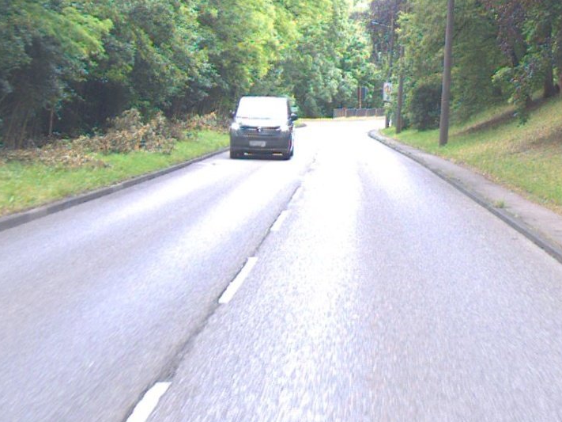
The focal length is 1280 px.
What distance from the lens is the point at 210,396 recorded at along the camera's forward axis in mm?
6994

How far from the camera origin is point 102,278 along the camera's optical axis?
11.8 meters

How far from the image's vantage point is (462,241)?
15479mm

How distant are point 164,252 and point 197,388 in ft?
22.3

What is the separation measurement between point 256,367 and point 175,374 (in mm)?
551

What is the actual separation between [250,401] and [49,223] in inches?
429

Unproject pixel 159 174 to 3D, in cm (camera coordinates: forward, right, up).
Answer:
(2858, -267, 78)

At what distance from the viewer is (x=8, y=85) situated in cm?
2728

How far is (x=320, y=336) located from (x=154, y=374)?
5.06ft

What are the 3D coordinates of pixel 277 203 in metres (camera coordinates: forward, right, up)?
(21.33, -0.04, 0.13)

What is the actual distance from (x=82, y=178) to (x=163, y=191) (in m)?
1.90

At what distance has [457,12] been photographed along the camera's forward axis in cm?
5103

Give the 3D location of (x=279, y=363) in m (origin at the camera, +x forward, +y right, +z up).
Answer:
(7.93, -0.01, -0.88)

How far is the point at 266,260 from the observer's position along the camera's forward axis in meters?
13.2

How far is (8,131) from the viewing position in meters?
29.7

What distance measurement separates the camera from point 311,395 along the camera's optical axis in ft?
23.0

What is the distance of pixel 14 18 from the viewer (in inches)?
1001
